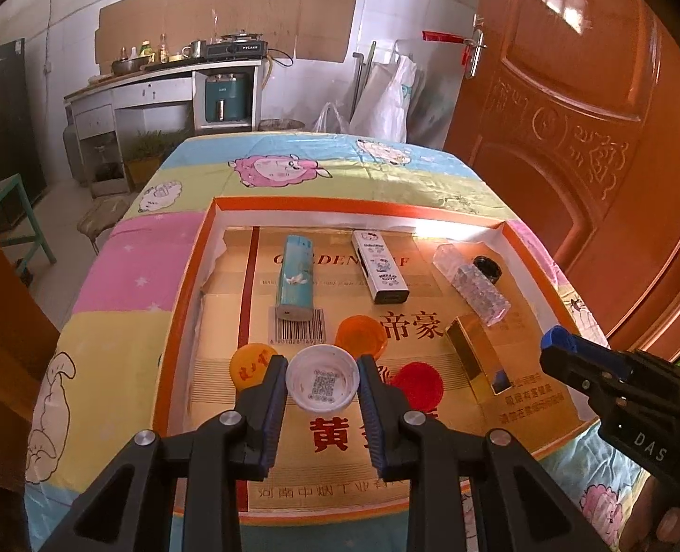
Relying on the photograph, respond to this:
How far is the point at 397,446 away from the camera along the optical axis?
0.070m

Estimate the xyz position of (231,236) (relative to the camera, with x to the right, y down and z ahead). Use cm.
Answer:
(-9.4, -3.5, 23.6)

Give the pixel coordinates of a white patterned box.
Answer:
(379,266)

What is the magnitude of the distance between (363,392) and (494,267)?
21.0cm

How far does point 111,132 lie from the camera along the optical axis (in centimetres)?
112.4

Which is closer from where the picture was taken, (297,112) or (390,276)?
(390,276)

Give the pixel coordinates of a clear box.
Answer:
(474, 285)

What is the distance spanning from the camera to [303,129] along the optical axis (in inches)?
64.34

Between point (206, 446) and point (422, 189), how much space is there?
38.1 cm

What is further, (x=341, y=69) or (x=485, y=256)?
(x=341, y=69)

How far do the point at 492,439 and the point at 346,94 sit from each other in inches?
80.33

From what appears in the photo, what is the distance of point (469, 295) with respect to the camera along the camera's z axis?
0.705 feet

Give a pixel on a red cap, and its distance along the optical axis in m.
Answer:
[420, 383], 0.153 m

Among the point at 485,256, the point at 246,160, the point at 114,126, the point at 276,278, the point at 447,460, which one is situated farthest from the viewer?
the point at 114,126

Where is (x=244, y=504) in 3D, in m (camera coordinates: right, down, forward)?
(-0.045, 0.110, 0.101)

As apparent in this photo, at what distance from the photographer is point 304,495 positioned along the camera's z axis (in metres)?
0.110

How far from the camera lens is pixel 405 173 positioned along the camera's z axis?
40.1 cm

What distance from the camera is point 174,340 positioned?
0.133 m

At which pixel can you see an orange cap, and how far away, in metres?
[362,335], 0.167 metres

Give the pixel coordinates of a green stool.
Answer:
(24, 194)

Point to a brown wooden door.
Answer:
(584, 103)

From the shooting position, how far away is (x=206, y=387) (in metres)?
0.139

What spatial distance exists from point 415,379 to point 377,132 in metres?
1.309
